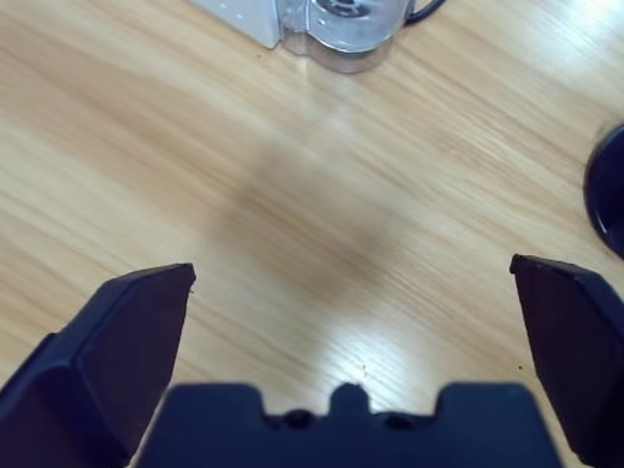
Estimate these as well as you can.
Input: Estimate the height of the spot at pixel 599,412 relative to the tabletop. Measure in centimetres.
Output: 20.4 cm.
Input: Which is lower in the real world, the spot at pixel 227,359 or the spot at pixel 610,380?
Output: The spot at pixel 227,359.
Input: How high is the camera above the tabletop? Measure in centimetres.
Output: 28.3 cm.
